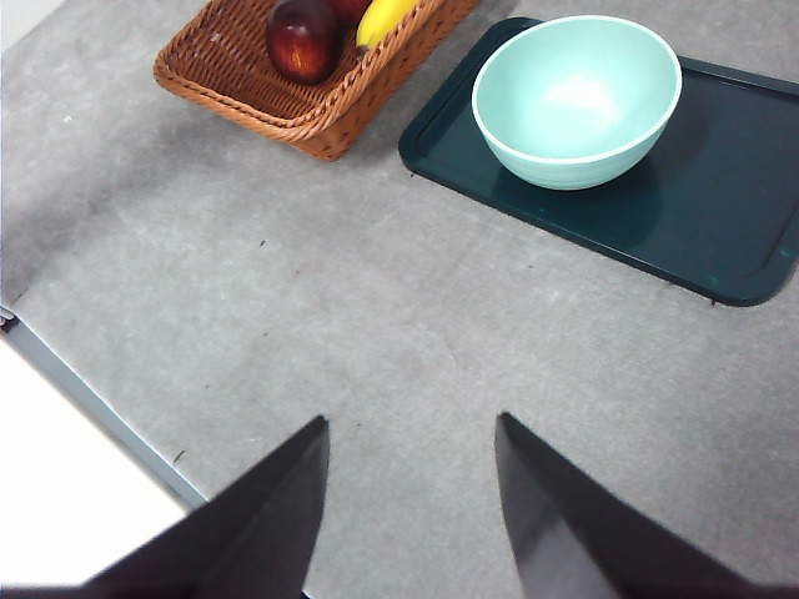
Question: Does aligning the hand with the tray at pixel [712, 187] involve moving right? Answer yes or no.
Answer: yes

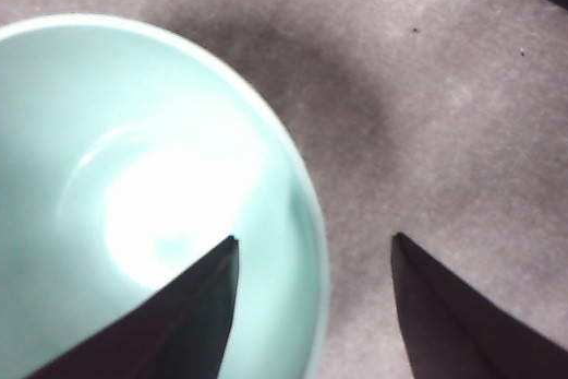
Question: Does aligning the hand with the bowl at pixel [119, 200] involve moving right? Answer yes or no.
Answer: no

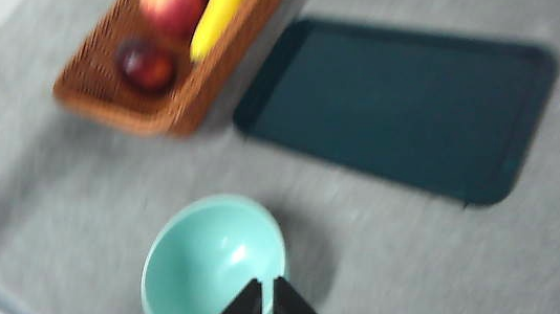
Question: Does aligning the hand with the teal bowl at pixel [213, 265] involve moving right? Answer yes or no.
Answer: no

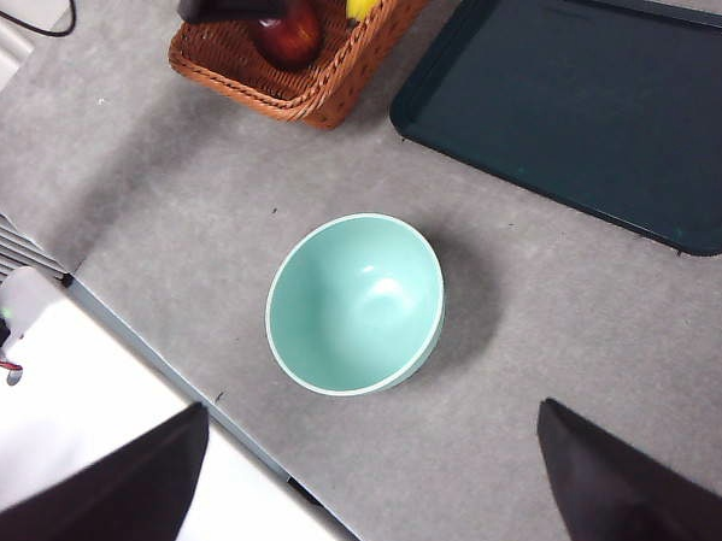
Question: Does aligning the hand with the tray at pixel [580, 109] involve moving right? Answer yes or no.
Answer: yes

